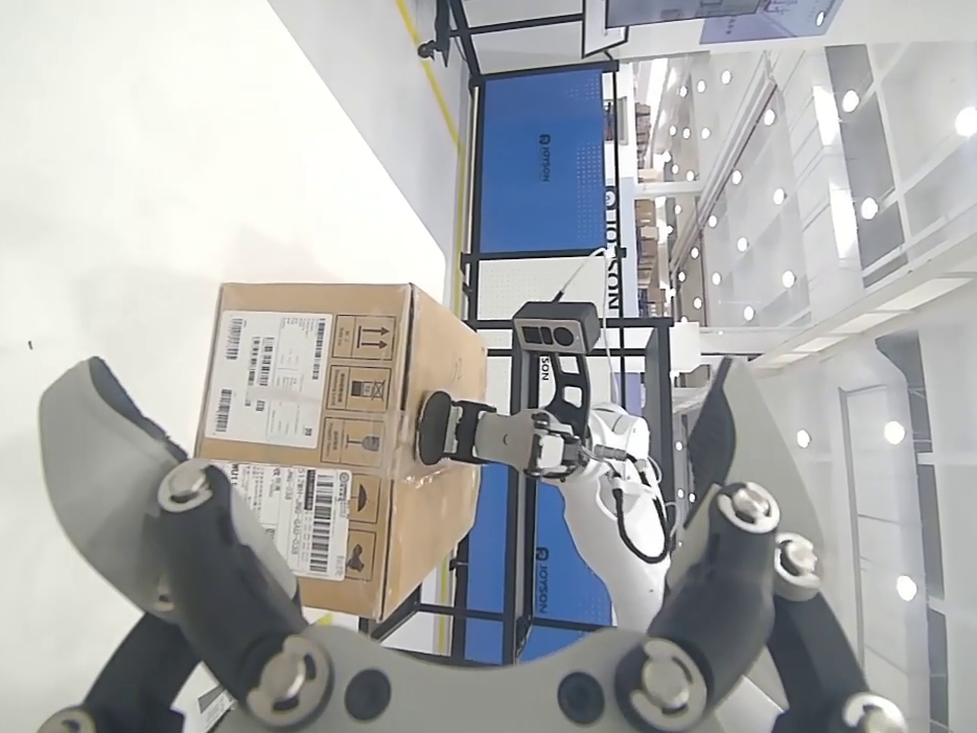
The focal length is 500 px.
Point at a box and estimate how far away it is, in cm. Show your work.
Pixel: (319, 385)
Endpoints: (326, 609), (351, 286)
Span in the image = √((351 − 326)² + (609 − 286)²) = 324 px
Actual span ≈ 22.6 cm
Distance = focal length × actual span ÷ span in the image = 500 × 22.6 ÷ 324 = 34.9 cm
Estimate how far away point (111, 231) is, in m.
0.302
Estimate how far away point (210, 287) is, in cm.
38.7
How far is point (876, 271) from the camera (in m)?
4.274
